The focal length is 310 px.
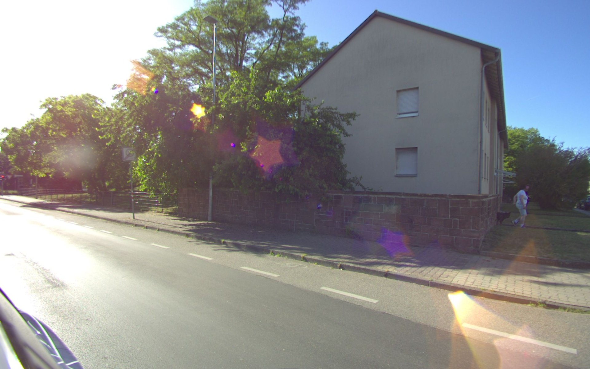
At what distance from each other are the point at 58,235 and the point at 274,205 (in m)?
7.11

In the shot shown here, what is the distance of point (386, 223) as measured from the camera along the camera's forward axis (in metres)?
8.33

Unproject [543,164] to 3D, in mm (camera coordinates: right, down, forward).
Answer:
(17781, -1310, 21552)

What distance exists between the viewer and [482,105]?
13.0 m

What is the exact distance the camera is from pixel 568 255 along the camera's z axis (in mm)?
6307

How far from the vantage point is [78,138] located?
101 feet

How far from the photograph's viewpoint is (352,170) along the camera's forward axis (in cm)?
1626

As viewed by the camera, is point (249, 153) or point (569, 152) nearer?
point (249, 153)

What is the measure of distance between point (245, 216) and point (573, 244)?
9.80 metres

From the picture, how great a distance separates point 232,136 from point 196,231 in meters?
4.38

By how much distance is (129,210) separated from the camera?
1944cm

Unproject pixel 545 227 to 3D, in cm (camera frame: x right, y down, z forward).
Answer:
(981, 163, 1177)

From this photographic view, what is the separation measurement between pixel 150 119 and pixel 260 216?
7.67 m

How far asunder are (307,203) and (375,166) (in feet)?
22.2

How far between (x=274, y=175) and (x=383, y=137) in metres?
7.35

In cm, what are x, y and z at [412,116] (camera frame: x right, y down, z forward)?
(577, -307, 1454)

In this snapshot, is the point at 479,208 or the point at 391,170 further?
the point at 391,170

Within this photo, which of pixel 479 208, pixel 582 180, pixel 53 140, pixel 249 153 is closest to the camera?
pixel 479 208

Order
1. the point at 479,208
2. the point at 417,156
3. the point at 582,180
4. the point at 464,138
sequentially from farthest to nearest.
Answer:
the point at 582,180, the point at 417,156, the point at 464,138, the point at 479,208

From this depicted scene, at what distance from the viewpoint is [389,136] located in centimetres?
1518

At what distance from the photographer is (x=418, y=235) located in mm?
7833

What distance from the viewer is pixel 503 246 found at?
7040 mm

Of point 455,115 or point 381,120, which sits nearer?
point 455,115
